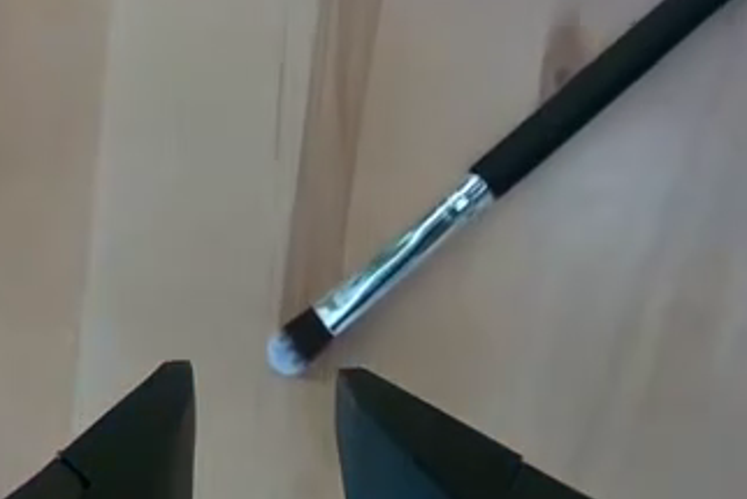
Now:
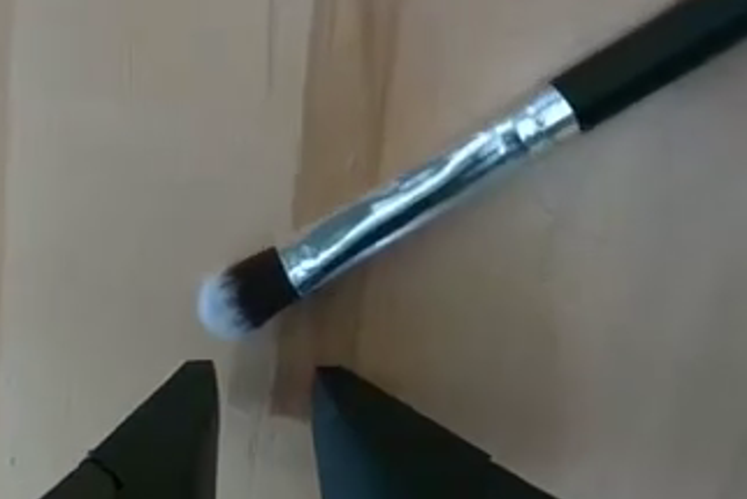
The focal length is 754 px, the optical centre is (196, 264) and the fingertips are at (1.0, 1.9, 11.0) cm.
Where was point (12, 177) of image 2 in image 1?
[97, 217]
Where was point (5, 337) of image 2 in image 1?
[85, 339]
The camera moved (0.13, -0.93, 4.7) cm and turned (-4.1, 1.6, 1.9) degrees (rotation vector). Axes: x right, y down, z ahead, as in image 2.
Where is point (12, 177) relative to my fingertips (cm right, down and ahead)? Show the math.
Match in image 1: (97, 217)
Lens distortion: small
With the camera's turn undone = (97, 217) rotated by (4.1, -1.6, -1.9) degrees = (72, 166)
Parallax in x = 72 - 12 = 60 px
Pixels from centre = 72 - 196 = -124 px
Depth = (focal length * move right - pixels from centre * move ahead) / parallax = (754 * 0.13 - (-124) * 4.7) / 60 = (98.02 - (-582.8)) / 60 = 680.82 / 60 = 11.3 cm
Right of the camera = (x - centre x) * depth / focal length = (12 - 196) * 11.3 / 754 = -2.8 cm
Down from the camera = (y - centre y) * depth / focal length = (177 - 264) * 11.3 / 754 = -1.3 cm
Offset = (right, down, depth) - fingertips = (-2.8, -1.3, 11.3) - (1.0, 1.9, 11.0) = (-3.8, -3.2, 0.3) cm
Would closing now pinch that exact spot? no
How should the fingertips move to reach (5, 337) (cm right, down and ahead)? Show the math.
Match in image 1: (85, 339)
Lens distortion: small
With the camera's turn undone = (85, 339) rotated by (4.1, -1.6, -1.9) degrees = (66, 289)
Parallax in x = 66 - 5 = 61 px
Pixels from centre = 66 - 196 = -130 px
Depth = (focal length * move right - pixels from centre * move ahead) / parallax = (754 * 0.13 - (-130) * 4.7) / 61 = (98.02 - (-611)) / 61 = 709.02 / 61 = 11.6 cm
Right of the camera = (x - centre x) * depth / focal length = (5 - 196) * 11.6 / 754 = -2.9 cm
Down from the camera = (y - centre y) * depth / focal length = (337 - 264) * 11.6 / 754 = 1.1 cm
Offset = (right, down, depth) - fingertips = (-2.9, 1.1, 11.6) - (1.0, 1.9, 11.0) = (-3.9, -0.8, 0.6) cm
Would closing now pinch that exact spot? maybe
